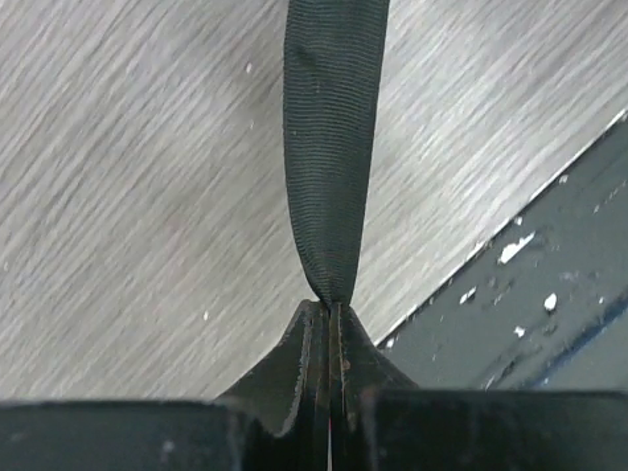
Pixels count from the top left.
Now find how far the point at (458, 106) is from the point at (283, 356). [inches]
4.8 inches.
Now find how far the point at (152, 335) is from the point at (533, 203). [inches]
6.1 inches.
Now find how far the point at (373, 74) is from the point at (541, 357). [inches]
5.2 inches.
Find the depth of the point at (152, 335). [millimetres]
204 millimetres.
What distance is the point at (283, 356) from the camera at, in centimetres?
10.3 centimetres.
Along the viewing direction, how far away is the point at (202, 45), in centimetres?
17.9 centimetres.
